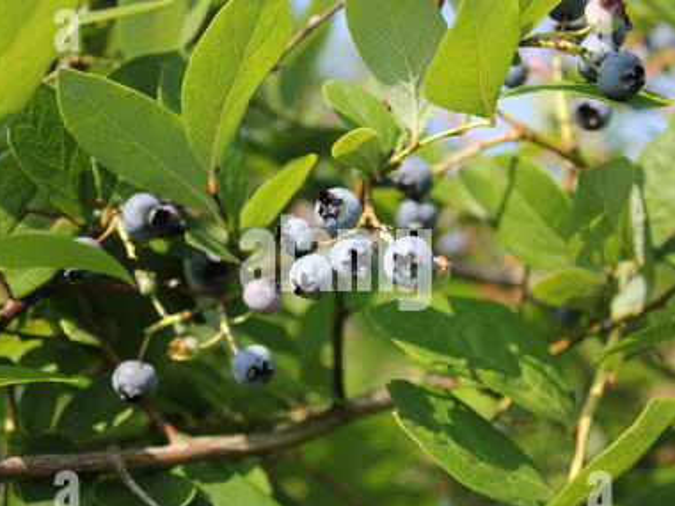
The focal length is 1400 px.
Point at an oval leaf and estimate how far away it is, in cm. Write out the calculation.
Position in the image: (468, 446)
Endpoints: (389, 386), (544, 503)
Span in pixels = √((544 − 389)² + (503 − 386)²) = 194 px
Real span ≈ 5.2 cm
Distance = focal length × real span / span in pixels = 1400 × 5.2 / 194 = 37.5 cm
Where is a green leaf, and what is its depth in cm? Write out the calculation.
Position in the image: (480, 350)
Endpoints: (375, 306), (571, 398)
Span in pixels = √((571 − 375)² + (398 − 306)²) = 217 px
Real span ≈ 6.3 cm
Distance = focal length × real span / span in pixels = 1400 × 6.3 / 217 = 40.6 cm
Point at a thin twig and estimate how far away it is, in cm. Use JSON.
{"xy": [135, 487], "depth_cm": 36.9}
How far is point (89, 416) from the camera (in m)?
0.415
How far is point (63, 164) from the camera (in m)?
0.378
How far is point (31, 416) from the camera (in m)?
0.422
